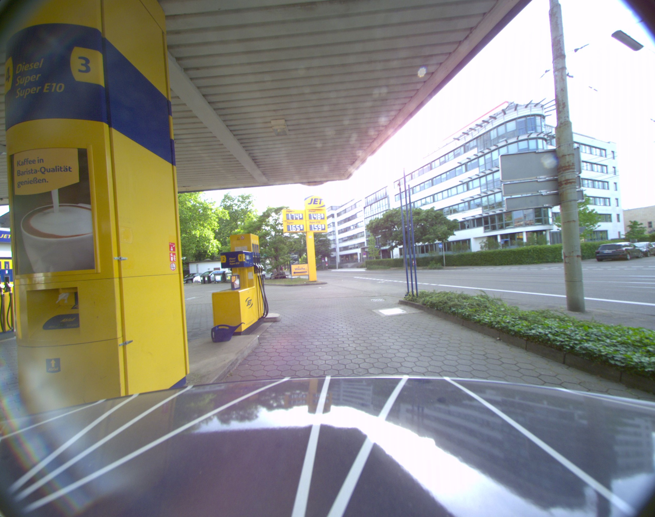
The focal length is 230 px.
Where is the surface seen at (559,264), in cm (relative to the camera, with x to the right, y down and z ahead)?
(2289, 30, 2278)

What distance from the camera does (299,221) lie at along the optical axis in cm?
2053

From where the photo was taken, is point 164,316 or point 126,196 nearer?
point 126,196

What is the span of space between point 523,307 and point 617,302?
2860 mm

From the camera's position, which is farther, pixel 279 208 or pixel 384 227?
pixel 384 227

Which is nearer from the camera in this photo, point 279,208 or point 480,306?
point 480,306

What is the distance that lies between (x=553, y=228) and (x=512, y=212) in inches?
1401

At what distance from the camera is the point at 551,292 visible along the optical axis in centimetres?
984

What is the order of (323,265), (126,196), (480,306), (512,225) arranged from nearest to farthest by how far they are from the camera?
(126,196), (480,306), (512,225), (323,265)

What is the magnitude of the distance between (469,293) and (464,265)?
72.6 feet

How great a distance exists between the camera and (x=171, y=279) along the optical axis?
2.66m

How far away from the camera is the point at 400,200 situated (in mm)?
8270

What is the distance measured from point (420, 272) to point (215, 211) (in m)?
34.2

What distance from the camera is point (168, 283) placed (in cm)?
261

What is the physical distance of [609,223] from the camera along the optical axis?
43.6 metres

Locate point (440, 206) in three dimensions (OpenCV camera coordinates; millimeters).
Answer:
(20576, -10091, 42369)

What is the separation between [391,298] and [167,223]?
9657 millimetres

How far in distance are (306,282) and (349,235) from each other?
5709 centimetres

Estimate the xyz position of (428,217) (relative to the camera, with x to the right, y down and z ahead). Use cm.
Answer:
(1303, -569, 3002)

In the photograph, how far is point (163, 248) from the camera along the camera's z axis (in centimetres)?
257

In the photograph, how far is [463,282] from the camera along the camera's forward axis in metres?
14.8

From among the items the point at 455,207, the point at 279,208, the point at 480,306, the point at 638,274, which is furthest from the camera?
the point at 455,207

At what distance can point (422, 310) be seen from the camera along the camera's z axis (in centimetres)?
702
